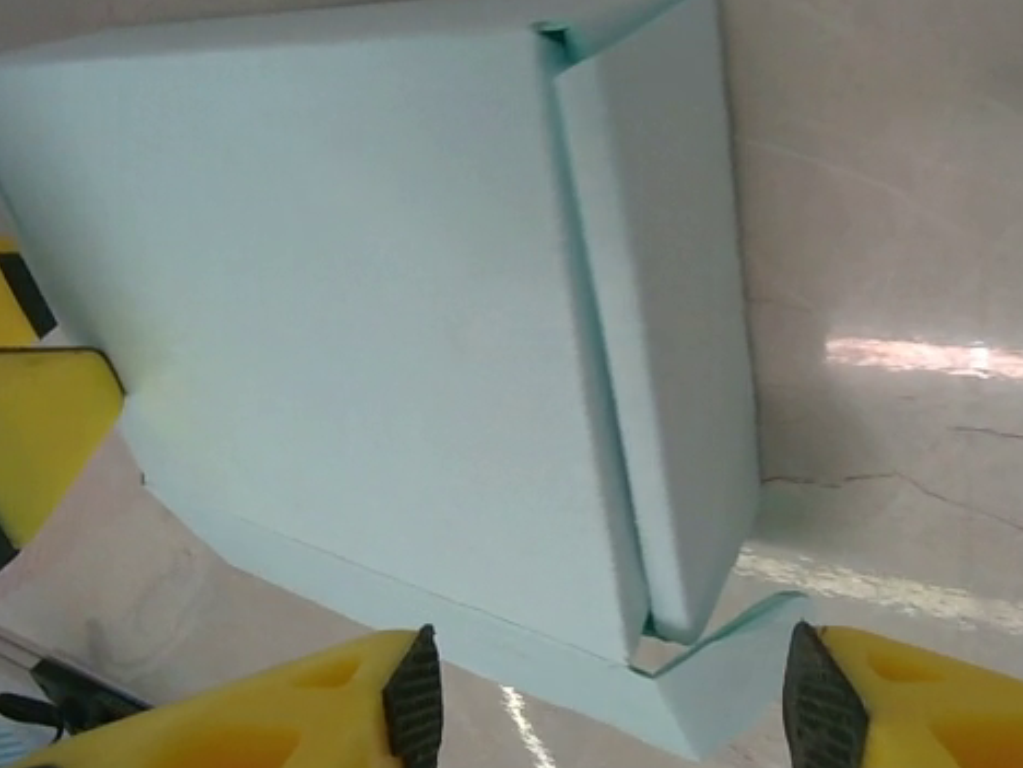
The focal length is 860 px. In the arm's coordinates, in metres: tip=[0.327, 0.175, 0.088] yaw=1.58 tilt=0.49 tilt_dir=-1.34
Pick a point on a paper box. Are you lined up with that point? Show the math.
Paper box: at (396, 259)
Where the gripper would land: (812, 335)
Error right in the image ≈ -0.053 m
Error up in the image ≈ 0.023 m
Image right, in the arm's axes = (cos(yaw), sin(yaw)) = (cos(1.58), sin(1.58)) = (-0.009, 1.000)
Image up, in the arm's axes = (-sin(yaw), cos(yaw)) = (-1.000, -0.009)
Move = error right × image right + error up × image up = -0.053 × (-0.009, 1.000) + 0.023 × (-1.000, -0.009) = (-0.023, -0.053) m
Goal = tip + move = (0.327, 0.175) + (-0.023, -0.053) = (0.304, 0.122) m
Length of the move = √((-0.023)² + (-0.053)²) = 0.058 m
Lined up (within 0.02 m)? 0.058 ≥ 0.02, so no
